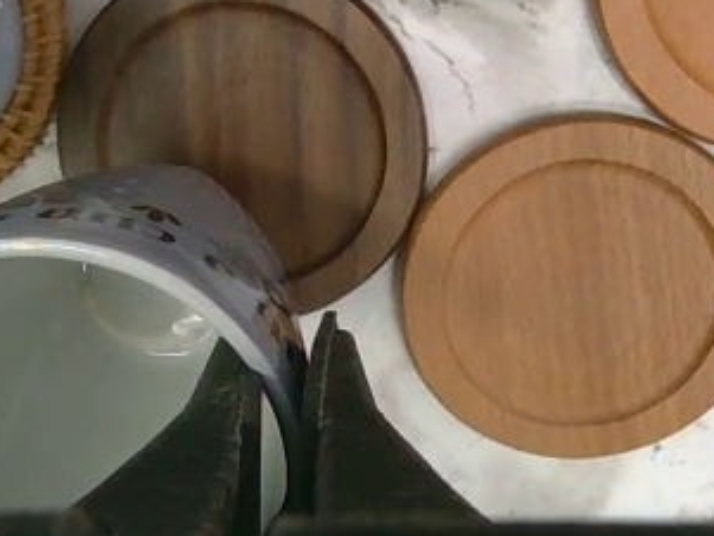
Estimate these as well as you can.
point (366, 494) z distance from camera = 83 millimetres
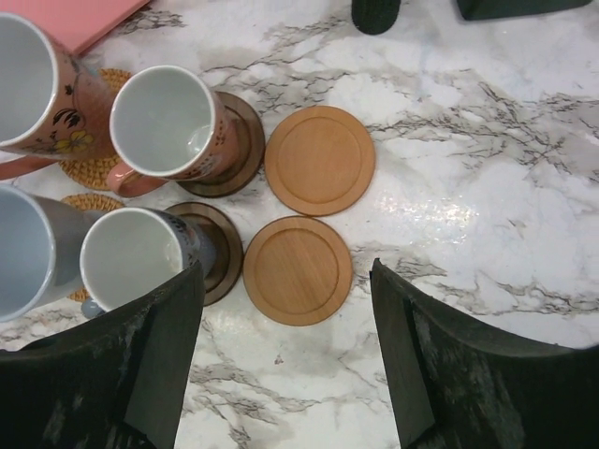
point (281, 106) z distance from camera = 310 millimetres
